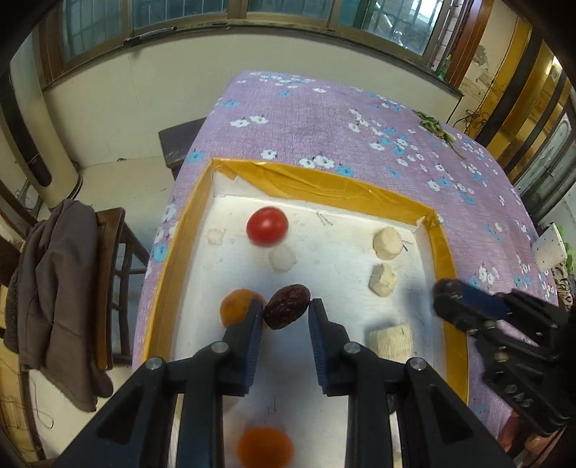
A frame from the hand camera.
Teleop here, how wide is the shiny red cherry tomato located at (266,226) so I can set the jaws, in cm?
3.2 centimeters

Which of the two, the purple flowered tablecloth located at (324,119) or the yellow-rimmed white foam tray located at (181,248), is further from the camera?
the purple flowered tablecloth

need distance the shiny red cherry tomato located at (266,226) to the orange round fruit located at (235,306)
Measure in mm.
63 millimeters

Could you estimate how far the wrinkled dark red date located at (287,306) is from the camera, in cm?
11.3 centimeters

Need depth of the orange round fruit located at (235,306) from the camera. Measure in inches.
5.0 inches

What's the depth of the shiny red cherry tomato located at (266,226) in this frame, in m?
0.161 meters

